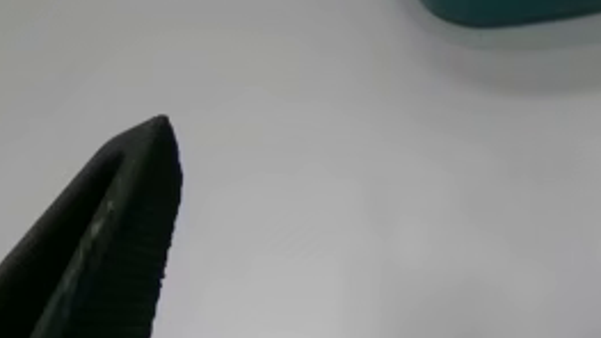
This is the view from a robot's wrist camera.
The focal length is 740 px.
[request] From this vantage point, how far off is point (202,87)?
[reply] 40.7 centimetres
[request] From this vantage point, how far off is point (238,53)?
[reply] 42.3 centimetres
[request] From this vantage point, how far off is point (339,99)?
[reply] 38.7 centimetres
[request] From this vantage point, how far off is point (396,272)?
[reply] 30.9 centimetres
